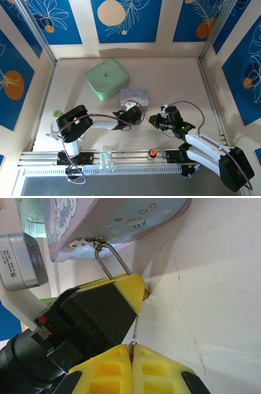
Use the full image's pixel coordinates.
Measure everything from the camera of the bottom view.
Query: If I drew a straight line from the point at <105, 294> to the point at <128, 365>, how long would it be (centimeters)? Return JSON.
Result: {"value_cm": 7.6}
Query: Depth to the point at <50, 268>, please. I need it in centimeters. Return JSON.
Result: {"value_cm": 62.6}
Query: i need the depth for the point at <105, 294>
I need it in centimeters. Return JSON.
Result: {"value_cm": 13.4}
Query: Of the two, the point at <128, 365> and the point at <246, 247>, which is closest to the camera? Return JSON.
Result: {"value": "point at <128, 365>"}
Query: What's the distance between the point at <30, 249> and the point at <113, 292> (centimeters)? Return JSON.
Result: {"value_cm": 7.6}
